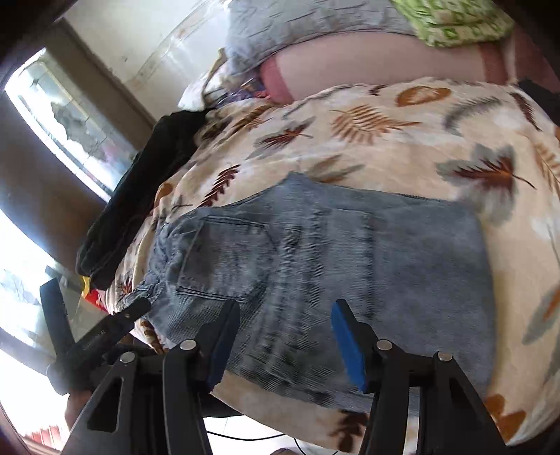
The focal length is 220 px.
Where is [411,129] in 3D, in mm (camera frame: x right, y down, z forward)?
(195, -173, 247)

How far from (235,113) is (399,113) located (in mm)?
523

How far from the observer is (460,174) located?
0.176m

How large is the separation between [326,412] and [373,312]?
3.63 inches

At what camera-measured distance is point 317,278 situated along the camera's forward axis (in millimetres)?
181

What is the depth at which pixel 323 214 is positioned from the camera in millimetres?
218

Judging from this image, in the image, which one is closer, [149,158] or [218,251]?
[218,251]

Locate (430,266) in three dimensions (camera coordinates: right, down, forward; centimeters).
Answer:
(11.5, 1.7, 13.8)

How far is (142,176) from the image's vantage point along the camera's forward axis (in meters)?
0.528

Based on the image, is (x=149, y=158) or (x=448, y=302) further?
(x=149, y=158)

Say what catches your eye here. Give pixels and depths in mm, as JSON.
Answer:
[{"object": "jeans", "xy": [350, 252], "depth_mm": 179}]

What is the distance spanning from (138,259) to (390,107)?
1.872ft

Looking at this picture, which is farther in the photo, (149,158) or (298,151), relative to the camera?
(149,158)

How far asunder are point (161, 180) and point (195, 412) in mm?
666

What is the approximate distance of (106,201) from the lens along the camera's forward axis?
79.8 centimetres

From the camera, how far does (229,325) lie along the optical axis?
9.4 centimetres

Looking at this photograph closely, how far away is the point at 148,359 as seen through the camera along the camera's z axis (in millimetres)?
66

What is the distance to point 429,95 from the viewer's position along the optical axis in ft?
0.908
